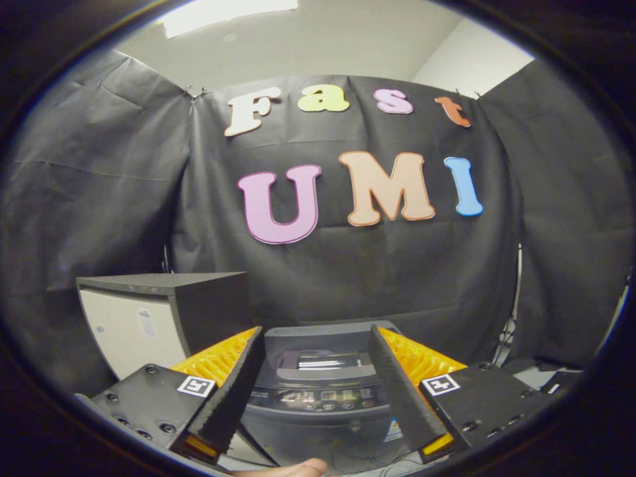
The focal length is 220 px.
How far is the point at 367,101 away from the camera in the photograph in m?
0.76

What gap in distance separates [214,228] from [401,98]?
1068 millimetres

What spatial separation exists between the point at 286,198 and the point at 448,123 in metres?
0.86

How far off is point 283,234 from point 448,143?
2.716ft

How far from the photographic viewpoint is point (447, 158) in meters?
0.72

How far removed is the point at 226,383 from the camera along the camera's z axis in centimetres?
6.7

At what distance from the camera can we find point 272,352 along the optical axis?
18.44 inches

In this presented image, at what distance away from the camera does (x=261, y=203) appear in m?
0.76

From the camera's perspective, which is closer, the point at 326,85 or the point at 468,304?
the point at 468,304

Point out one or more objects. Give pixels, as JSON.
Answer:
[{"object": "washing machine", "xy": [318, 383]}]

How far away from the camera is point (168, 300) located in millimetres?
244

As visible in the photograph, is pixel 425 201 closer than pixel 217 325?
No

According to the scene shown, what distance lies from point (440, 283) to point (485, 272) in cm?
22.7

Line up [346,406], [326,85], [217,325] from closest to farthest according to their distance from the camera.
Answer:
1. [346,406]
2. [217,325]
3. [326,85]

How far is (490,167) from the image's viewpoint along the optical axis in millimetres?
705

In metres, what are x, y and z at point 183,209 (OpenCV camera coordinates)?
(-0.531, -0.136, 0.737)

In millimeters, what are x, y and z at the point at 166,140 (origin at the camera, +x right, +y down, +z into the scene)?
(-631, -476, 649)

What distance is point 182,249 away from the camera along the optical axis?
29.01 inches
